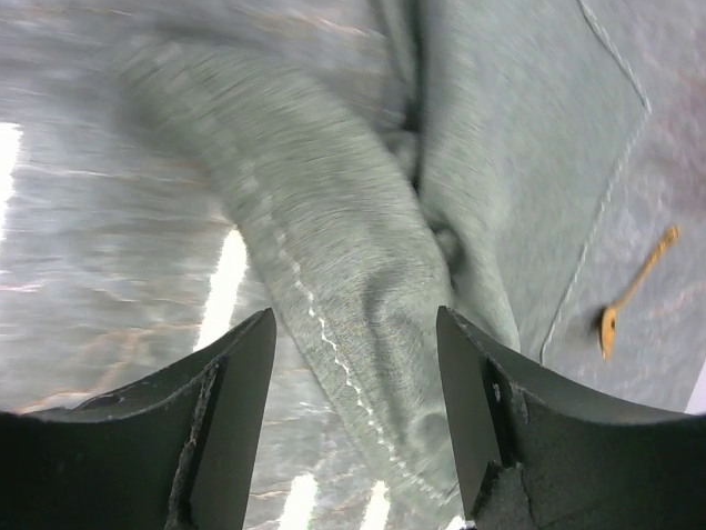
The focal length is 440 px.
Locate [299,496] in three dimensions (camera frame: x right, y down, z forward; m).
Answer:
(-0.039, 0.168, 0.314)

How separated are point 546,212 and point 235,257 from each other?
0.276 m

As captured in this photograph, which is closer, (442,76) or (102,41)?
(102,41)

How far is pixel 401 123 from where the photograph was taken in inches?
11.08

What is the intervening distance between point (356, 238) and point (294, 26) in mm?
121

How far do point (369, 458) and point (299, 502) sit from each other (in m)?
0.061

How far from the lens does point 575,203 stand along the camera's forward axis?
1.316ft

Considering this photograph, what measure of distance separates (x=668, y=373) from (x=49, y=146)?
0.757 m

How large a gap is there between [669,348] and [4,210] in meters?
0.734

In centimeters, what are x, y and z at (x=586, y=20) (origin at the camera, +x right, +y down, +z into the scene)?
(19.1, -20.0, 34.9)

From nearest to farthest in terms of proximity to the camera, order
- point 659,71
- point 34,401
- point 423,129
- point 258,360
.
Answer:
point 258,360
point 34,401
point 423,129
point 659,71

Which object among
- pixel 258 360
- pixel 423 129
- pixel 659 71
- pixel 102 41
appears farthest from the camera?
pixel 659 71

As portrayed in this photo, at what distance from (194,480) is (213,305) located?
177 millimetres

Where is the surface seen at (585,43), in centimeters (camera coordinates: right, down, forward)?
(19.3, -18.4, 35.4)

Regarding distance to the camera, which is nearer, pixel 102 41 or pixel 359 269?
pixel 102 41

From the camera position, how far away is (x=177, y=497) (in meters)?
0.071

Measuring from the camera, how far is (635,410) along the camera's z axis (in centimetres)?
6.4

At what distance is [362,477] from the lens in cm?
34.3

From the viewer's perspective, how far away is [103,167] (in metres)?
0.204

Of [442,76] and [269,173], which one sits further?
[442,76]

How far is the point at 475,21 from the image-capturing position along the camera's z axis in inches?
11.53

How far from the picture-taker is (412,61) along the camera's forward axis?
0.270 metres

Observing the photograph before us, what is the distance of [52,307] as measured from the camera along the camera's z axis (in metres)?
0.207
